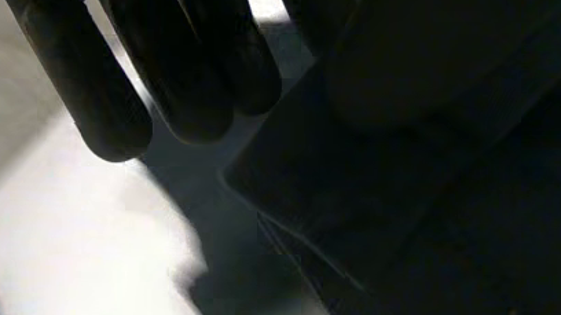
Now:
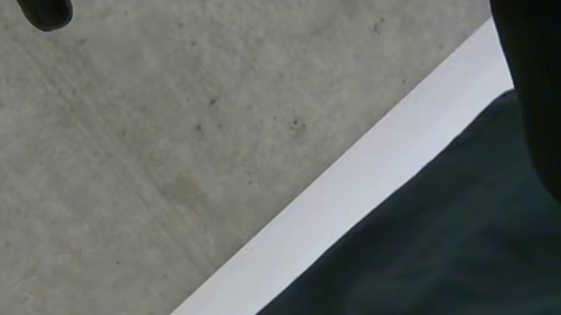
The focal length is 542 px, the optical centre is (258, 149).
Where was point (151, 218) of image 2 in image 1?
out of view
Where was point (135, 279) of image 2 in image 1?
out of view
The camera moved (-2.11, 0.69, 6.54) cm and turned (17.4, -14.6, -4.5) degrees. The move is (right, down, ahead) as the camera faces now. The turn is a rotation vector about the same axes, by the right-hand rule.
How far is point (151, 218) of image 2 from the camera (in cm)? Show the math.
In image 1: out of view, so can't triangulate
Depth ≈ 64.8 cm
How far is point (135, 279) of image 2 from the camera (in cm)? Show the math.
In image 1: out of view, so can't triangulate
Depth ≈ 63.3 cm
